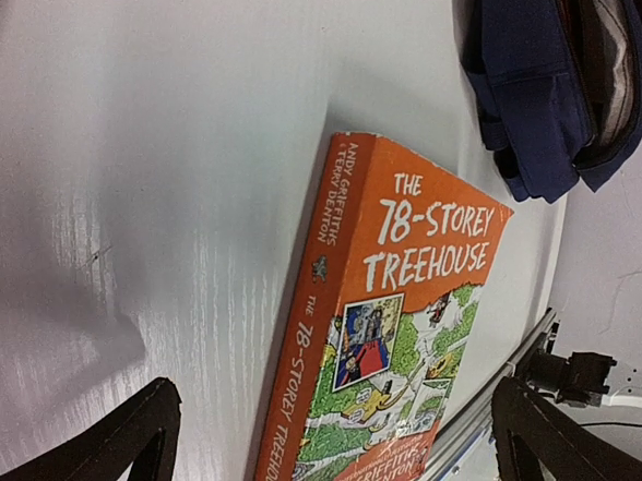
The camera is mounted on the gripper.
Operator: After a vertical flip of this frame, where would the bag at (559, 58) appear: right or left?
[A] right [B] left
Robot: A
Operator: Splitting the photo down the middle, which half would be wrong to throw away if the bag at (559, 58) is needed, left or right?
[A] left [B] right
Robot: B
